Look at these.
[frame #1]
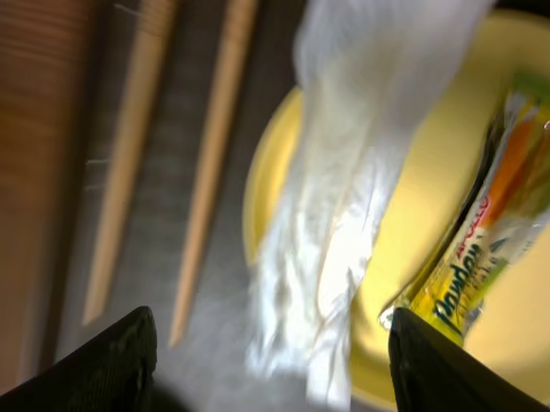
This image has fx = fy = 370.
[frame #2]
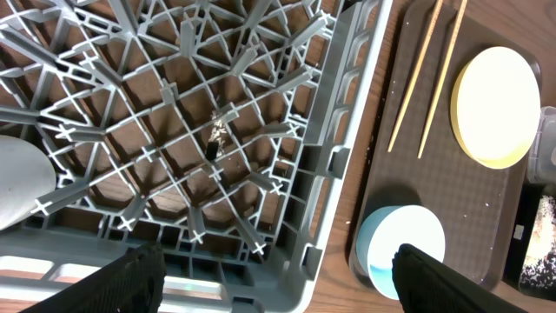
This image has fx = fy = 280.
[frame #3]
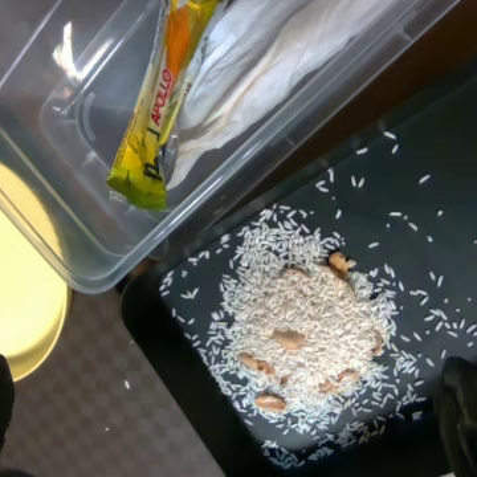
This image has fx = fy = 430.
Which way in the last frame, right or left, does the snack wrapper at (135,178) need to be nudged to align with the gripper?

right

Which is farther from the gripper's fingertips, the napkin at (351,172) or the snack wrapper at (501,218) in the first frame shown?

the snack wrapper

